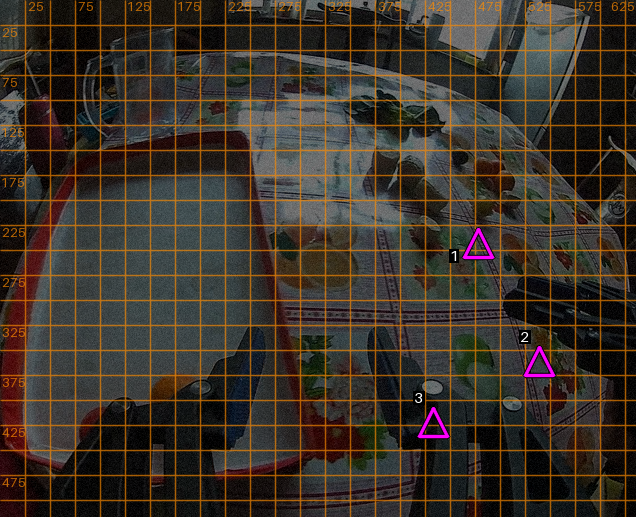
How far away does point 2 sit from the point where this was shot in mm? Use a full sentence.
The range from the camera to point 2 is 187 mm.
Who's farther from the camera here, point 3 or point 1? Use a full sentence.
Between point 3 and point 1, the greater distance from the camera belongs to point 1.
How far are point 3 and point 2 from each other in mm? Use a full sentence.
Taking depth into account, point 3 and point 2 are 220 mm apart.
